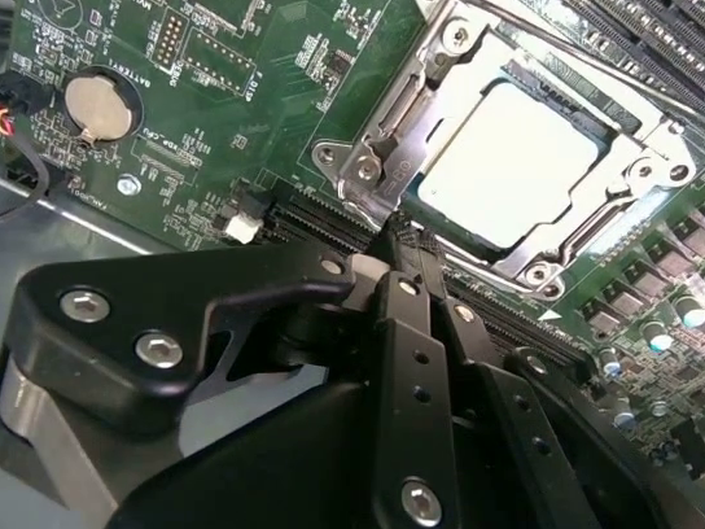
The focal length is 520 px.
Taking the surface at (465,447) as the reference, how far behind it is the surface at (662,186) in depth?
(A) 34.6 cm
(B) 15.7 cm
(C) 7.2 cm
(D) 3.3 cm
(C) 7.2 cm
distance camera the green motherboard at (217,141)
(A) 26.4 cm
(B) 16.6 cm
(B) 16.6 cm
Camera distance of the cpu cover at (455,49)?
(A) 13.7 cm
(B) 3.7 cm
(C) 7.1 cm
(A) 13.7 cm
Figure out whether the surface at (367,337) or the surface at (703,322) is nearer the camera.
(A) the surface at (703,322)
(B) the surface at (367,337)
(B) the surface at (367,337)
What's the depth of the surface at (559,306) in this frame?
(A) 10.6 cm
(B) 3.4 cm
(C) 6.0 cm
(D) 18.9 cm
(D) 18.9 cm
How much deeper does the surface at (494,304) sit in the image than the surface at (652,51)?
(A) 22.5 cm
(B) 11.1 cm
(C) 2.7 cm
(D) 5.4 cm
(D) 5.4 cm
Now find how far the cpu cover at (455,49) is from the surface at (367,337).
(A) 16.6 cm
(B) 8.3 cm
(B) 8.3 cm
